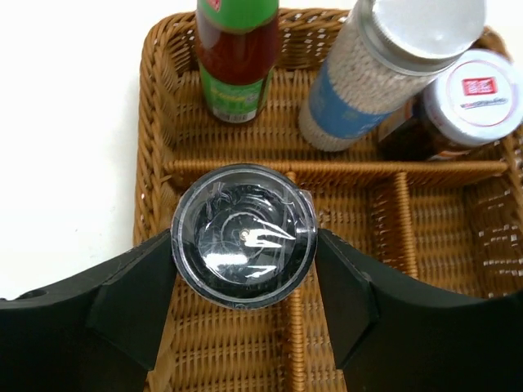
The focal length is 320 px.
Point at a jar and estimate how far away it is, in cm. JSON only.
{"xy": [393, 45], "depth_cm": 14.2}
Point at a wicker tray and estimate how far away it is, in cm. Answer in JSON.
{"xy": [442, 222], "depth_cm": 28.4}
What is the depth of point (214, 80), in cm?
20.6
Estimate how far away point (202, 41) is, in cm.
17.8
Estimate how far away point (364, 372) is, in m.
0.083
